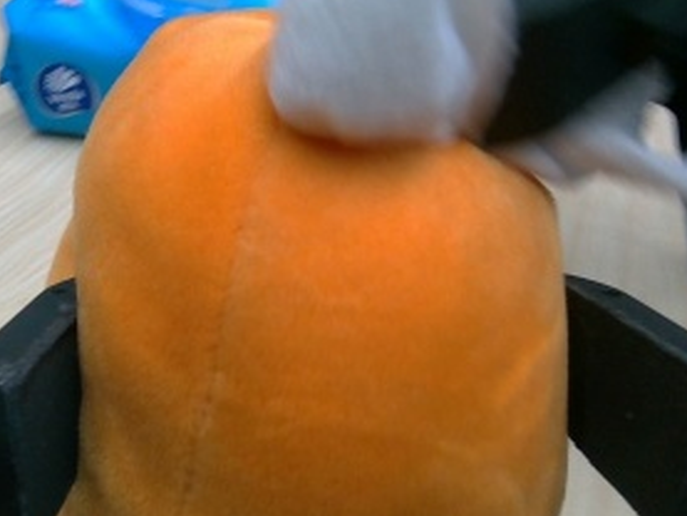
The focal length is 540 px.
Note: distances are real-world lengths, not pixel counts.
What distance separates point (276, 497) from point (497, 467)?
1.07 inches

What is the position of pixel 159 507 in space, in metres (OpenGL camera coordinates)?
(-0.022, -0.030, -0.063)

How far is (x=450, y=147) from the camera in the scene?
7.1 centimetres

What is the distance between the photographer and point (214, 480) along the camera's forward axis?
0.200 ft

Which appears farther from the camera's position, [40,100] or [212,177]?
[40,100]

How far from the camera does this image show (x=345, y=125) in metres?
0.061

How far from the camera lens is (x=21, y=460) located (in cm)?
5.9

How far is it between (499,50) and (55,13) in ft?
0.875

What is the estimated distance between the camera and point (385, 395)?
0.061 metres

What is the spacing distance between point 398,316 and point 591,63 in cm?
4.0

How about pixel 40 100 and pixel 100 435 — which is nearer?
pixel 100 435

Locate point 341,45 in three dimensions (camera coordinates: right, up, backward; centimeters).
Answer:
(-0.1, 2.6, -6.7)

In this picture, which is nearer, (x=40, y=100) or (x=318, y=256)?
(x=318, y=256)

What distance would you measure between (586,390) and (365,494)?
40 mm

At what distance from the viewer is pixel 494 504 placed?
6.8 cm

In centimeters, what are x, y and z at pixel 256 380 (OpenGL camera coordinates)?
(-1.0, -1.4, -6.0)

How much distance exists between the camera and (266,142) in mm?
63

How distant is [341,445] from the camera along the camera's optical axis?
0.060 metres

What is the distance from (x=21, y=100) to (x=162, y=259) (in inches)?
10.81

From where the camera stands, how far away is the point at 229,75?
66 mm

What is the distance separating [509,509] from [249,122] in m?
0.058
